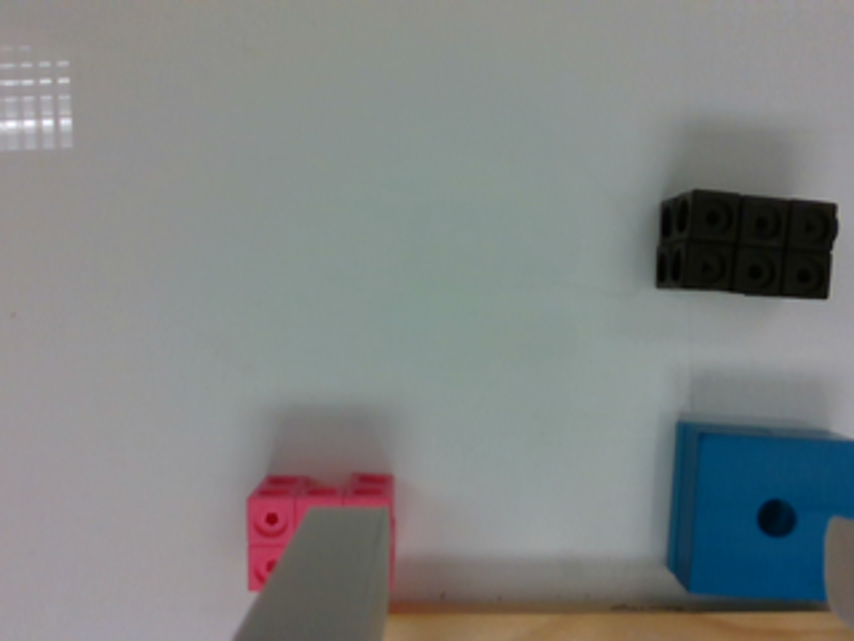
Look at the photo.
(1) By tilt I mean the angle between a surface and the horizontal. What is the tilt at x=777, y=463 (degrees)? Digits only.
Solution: 1
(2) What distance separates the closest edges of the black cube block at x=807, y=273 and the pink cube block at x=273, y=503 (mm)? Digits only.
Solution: 212
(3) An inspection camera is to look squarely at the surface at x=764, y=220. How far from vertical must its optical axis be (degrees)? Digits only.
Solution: 0
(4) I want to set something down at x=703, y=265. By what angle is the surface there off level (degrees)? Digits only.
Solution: 8
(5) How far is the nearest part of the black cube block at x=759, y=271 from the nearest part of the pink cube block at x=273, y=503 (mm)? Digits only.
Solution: 194
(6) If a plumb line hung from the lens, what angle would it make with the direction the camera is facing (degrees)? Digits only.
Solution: 3
